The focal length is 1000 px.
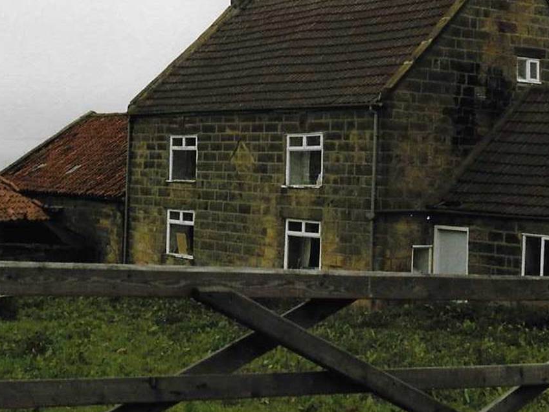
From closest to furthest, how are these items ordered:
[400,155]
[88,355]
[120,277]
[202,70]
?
[120,277] < [88,355] < [400,155] < [202,70]

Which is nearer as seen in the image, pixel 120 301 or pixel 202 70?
pixel 120 301

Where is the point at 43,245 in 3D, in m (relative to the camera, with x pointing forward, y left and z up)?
(27.30, 6.27, -1.08)

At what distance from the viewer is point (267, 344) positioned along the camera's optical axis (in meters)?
5.23

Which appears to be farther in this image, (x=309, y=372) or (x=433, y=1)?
(x=433, y=1)

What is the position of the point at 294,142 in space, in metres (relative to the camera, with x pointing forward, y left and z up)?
(23.13, -0.47, 1.47)

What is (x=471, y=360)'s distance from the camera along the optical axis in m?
14.1

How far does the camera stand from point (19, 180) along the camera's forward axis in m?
33.3

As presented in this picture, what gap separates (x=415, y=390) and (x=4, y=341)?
1161 centimetres

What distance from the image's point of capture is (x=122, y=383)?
4877 millimetres

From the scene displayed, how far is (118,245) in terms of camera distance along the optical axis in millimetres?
28477

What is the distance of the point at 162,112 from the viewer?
26.5 meters

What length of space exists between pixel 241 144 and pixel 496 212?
6.66 metres

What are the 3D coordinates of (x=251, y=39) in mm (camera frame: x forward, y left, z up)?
(26837, 616, 4467)

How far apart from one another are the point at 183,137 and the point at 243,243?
3656mm

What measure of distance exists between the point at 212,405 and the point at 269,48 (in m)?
15.9

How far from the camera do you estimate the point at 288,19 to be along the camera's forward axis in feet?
86.9

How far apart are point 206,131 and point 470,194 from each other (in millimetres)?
7150

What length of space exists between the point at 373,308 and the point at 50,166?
16638 mm

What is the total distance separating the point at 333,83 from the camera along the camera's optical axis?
74.2 ft

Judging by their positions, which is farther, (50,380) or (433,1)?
(433,1)

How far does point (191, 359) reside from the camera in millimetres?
14366

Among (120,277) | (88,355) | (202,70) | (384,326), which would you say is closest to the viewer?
(120,277)
